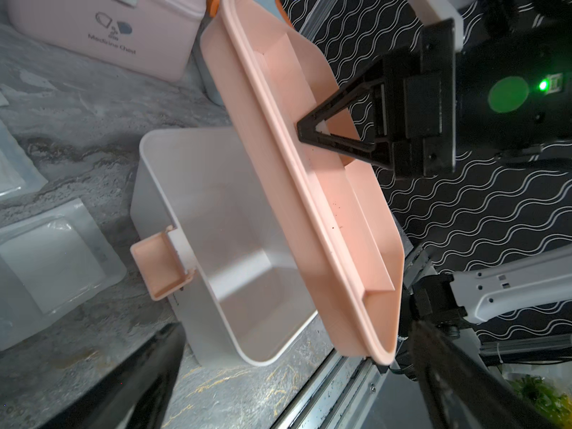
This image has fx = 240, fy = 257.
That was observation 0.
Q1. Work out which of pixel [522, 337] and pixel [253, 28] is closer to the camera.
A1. pixel [253, 28]

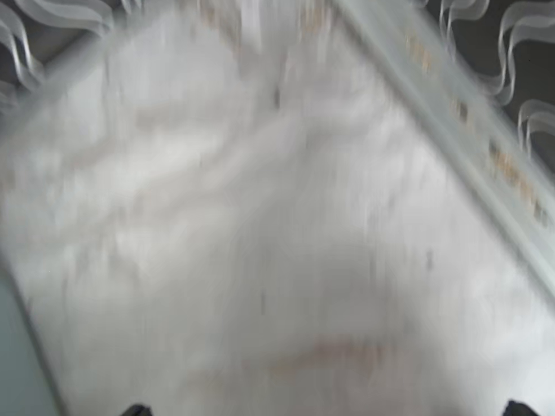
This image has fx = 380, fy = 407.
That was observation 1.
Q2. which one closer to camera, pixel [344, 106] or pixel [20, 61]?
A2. pixel [344, 106]

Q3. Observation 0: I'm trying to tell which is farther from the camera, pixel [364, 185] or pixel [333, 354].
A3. pixel [333, 354]

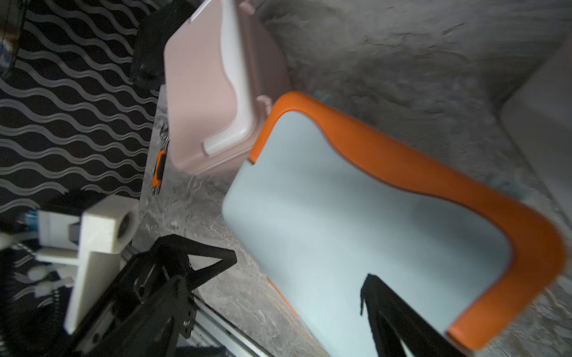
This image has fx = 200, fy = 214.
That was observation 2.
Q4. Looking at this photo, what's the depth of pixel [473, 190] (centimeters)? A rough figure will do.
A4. 13

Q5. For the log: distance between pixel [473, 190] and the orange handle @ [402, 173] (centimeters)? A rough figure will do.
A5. 4

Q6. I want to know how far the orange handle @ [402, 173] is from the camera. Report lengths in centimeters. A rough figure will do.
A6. 14

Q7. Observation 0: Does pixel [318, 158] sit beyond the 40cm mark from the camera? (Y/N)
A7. N

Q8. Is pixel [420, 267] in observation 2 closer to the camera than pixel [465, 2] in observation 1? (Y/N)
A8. Y

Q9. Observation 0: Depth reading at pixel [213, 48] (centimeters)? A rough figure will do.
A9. 14

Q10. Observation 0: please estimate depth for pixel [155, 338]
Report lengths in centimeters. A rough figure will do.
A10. 9

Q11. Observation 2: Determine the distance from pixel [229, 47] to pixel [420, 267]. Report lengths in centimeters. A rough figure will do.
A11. 28

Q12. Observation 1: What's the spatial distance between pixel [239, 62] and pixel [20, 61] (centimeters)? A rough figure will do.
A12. 13

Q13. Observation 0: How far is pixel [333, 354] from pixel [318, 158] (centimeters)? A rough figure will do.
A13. 30

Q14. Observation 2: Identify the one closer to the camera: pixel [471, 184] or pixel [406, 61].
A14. pixel [471, 184]

